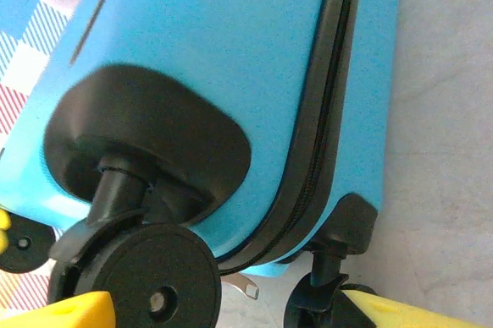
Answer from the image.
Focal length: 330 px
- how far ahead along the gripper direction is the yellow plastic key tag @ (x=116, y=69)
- This image doesn't seem to have a yellow plastic key tag in it.
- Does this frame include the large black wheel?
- Yes
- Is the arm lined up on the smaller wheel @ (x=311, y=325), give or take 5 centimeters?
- No
